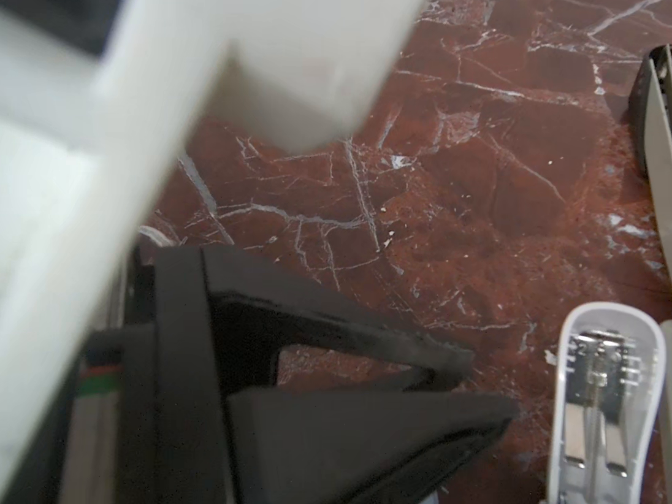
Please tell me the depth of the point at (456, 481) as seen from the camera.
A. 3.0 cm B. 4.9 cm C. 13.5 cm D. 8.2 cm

C

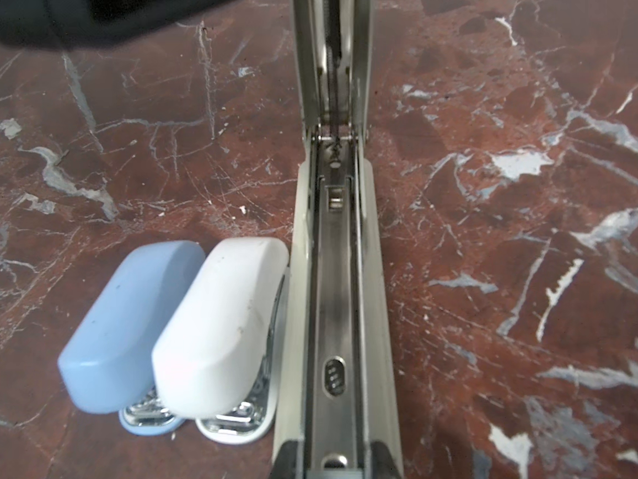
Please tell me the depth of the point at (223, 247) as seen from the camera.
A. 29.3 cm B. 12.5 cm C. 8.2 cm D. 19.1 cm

B

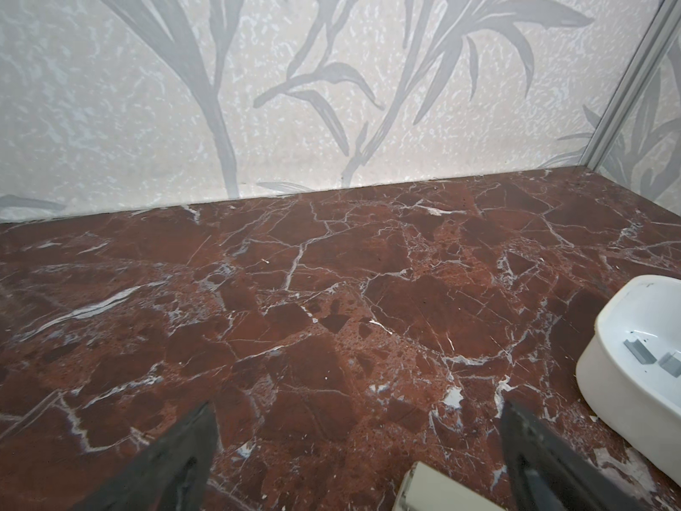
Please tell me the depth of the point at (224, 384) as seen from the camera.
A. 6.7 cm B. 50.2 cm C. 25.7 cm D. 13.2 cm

C

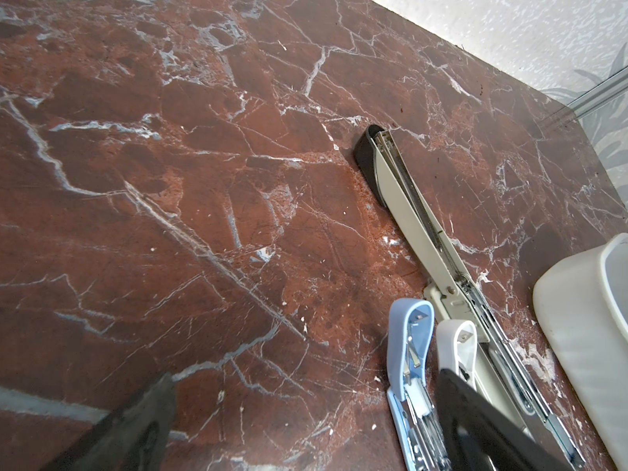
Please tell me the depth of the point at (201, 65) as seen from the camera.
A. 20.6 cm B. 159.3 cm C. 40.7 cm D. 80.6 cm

A

